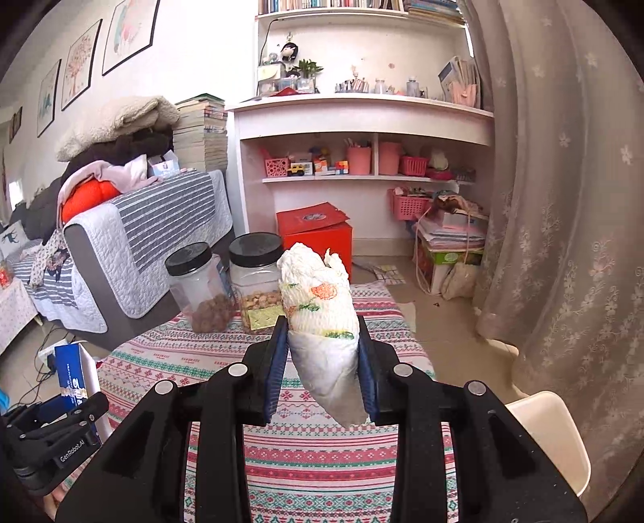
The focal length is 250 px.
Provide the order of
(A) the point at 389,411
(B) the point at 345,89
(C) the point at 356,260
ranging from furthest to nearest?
(C) the point at 356,260 → (B) the point at 345,89 → (A) the point at 389,411

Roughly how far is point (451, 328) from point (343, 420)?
2.671 ft

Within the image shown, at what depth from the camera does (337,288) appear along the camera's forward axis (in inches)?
4.38

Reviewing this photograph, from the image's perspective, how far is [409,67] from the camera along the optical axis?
87.3 cm

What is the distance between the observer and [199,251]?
0.396m

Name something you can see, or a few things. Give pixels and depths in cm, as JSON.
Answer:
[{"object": "crumpled paper wad", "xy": [320, 322], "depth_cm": 10.2}]

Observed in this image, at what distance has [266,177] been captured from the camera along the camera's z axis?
3.341 ft

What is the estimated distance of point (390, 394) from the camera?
0.229 ft

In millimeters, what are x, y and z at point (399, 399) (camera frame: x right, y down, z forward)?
(24, 43, 68)

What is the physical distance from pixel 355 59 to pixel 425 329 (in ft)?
3.990

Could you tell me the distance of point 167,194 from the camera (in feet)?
2.154

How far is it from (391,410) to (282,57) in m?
1.325

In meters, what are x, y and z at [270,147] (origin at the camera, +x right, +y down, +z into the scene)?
(-0.236, -0.520, 1.017)

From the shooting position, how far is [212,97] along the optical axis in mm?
805

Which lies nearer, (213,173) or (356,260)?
(213,173)

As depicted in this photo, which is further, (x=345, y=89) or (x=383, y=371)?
(x=345, y=89)

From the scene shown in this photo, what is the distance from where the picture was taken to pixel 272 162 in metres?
0.998

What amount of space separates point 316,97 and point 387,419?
743 mm
